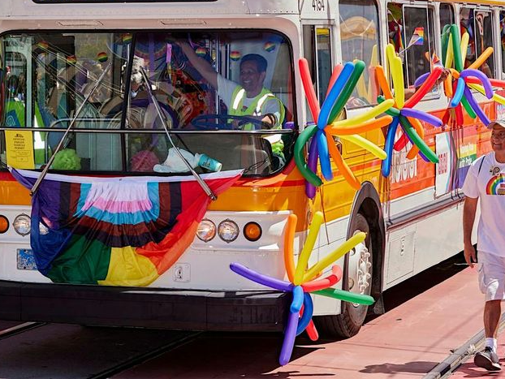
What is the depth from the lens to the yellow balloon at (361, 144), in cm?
882.8
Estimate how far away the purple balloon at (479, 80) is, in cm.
1175.8
